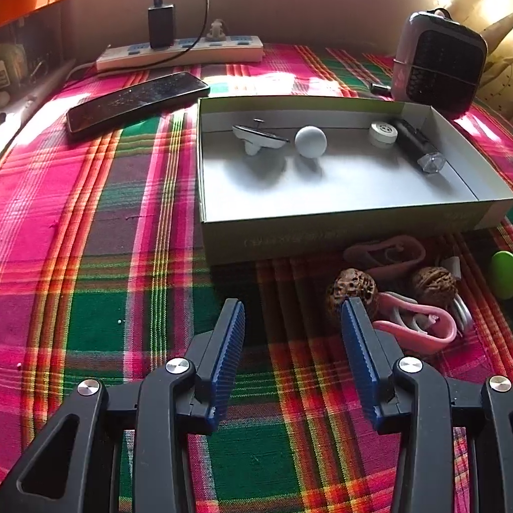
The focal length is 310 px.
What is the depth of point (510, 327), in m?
0.164
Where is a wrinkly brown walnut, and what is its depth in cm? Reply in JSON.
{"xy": [434, 284], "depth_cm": 15.4}
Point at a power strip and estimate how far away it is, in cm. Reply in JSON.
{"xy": [237, 48], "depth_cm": 38.6}
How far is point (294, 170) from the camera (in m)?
0.237
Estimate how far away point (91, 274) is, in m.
0.155
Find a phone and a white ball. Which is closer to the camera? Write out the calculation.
Phone: pixel (127, 106), depth: about 26.6 cm
White ball: pixel (310, 140), depth: about 23.7 cm
Comparison: 23.7 < 26.6
Answer: white ball
